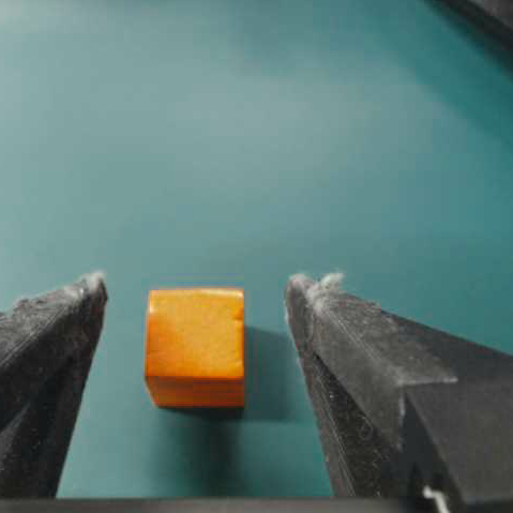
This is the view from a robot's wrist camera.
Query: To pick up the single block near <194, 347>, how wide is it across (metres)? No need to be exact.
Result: roughly 0.02 metres
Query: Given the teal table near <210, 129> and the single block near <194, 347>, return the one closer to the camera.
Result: the single block
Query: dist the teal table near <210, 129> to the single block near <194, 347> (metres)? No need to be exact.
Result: roughly 0.09 metres
